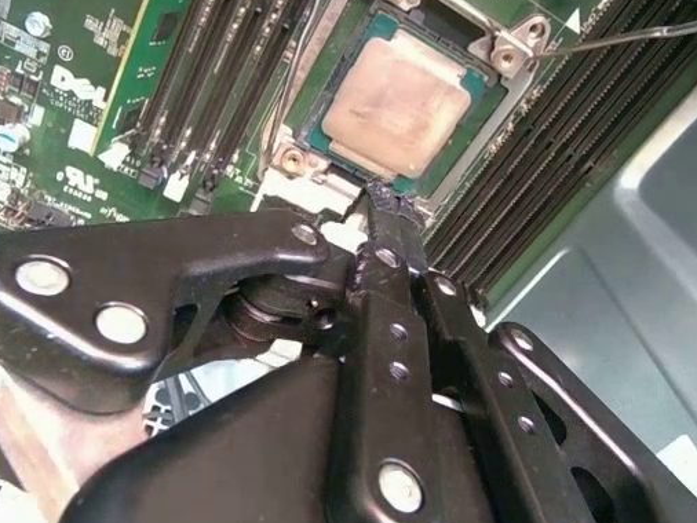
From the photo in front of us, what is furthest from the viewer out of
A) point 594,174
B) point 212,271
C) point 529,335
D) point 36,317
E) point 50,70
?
point 594,174

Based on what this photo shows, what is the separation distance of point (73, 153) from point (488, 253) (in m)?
0.17

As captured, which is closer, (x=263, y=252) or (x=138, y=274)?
(x=138, y=274)

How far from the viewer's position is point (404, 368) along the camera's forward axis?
0.274ft

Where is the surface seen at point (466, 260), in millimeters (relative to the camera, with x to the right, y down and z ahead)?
(51, 0, 236)

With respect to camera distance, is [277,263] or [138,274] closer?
[138,274]

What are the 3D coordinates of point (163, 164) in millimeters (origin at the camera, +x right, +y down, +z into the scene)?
(-68, -36, 199)

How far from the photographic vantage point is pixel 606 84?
0.636 ft

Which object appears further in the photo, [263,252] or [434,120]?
[434,120]

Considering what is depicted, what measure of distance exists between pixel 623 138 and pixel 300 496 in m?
0.19

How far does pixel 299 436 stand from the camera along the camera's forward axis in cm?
7.0

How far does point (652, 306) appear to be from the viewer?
0.18m

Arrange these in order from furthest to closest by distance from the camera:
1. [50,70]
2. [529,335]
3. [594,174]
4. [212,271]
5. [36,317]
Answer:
[594,174]
[50,70]
[529,335]
[212,271]
[36,317]

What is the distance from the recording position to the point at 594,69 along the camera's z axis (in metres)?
0.19

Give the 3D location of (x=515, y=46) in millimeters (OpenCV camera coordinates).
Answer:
(57, -73, 183)

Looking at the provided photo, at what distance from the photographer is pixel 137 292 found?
0.243 ft

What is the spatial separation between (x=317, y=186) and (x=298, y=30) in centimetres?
5.6

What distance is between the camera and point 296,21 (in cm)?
18.2

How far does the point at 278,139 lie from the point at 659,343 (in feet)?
0.48

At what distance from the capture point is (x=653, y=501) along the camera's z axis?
88 millimetres

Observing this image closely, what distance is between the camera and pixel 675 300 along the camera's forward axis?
0.560 feet

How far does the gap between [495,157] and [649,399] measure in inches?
3.92
